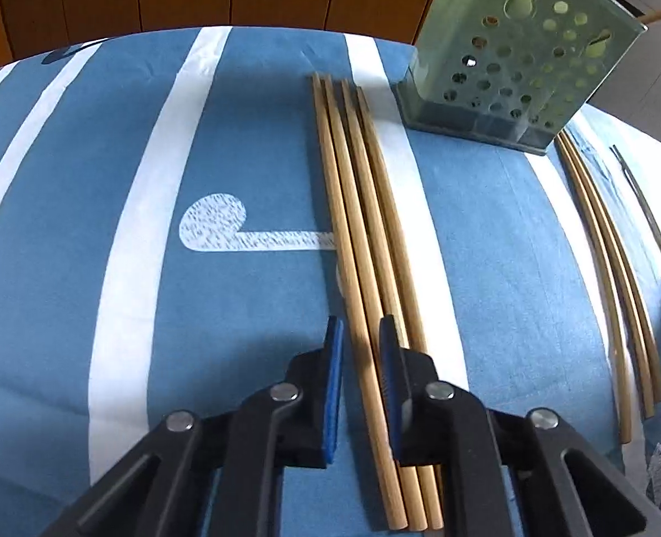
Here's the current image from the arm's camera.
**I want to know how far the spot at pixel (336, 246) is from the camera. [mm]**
Estimated at 156mm.

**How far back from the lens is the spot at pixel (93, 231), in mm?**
The depth is 139mm.

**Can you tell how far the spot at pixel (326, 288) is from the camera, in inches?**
Roughly 5.8in.

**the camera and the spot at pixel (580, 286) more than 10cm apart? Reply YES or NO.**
YES

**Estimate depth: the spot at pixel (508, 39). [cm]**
Roughly 14.1cm from the viewpoint.

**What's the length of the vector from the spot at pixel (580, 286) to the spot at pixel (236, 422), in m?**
I get 0.204m.

